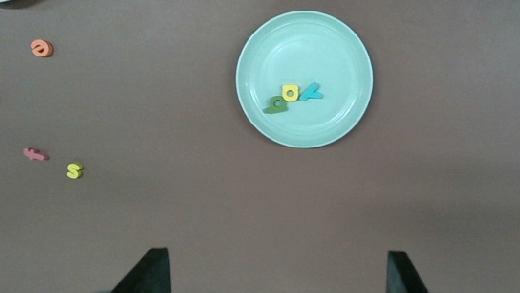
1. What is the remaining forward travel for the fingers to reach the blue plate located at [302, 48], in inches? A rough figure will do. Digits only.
16
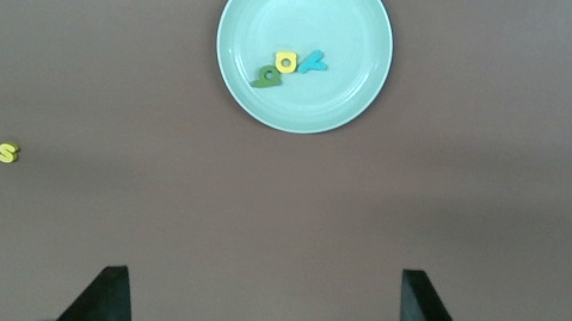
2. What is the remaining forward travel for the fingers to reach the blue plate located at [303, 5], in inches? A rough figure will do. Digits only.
15
